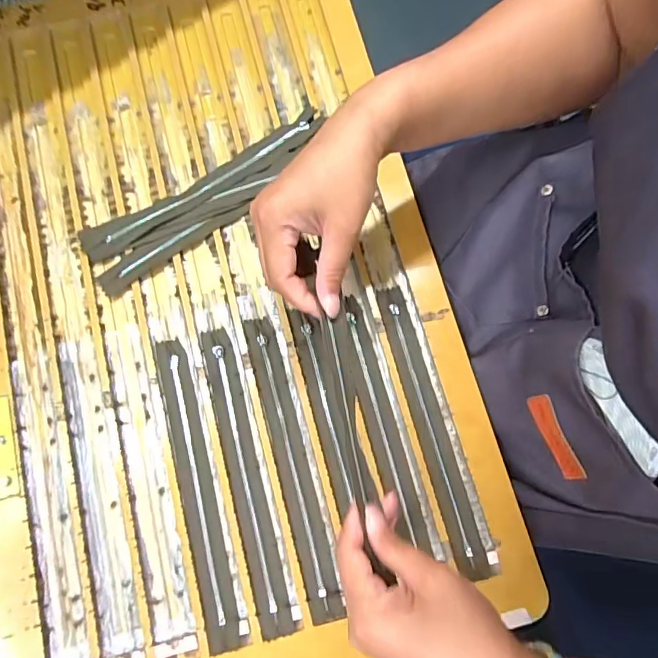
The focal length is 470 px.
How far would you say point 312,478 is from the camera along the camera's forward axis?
0.381m

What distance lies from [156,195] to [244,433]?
0.249 metres

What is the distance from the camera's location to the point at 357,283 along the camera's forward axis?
0.438m

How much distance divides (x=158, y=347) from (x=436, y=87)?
0.297 meters

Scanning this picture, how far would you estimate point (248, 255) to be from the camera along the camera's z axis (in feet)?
1.469

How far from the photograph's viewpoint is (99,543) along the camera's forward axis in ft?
1.175

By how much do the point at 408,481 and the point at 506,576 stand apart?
0.343 feet

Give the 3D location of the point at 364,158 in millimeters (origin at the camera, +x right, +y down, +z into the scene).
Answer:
(22, -108, 319)

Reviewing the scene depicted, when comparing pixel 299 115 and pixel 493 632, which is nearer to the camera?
pixel 493 632

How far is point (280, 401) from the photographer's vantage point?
1.317 ft

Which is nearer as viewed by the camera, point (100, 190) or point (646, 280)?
point (646, 280)

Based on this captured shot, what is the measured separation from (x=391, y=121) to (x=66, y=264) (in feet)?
1.046

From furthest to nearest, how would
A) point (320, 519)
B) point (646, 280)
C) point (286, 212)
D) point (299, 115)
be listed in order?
1. point (299, 115)
2. point (320, 519)
3. point (286, 212)
4. point (646, 280)

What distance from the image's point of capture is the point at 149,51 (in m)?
0.521

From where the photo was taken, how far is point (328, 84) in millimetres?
511

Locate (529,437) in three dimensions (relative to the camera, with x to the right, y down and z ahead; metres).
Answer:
(0.165, 0.091, 0.378)

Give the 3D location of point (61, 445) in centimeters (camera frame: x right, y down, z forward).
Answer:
(-22.8, 10.1, 38.3)

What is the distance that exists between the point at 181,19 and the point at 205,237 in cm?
25.3

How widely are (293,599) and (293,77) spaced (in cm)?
49.8

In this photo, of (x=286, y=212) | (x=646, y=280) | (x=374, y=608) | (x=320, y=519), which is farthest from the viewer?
(x=320, y=519)

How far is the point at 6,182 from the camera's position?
467mm

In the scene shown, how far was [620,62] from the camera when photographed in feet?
1.149

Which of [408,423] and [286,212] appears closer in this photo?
[286,212]
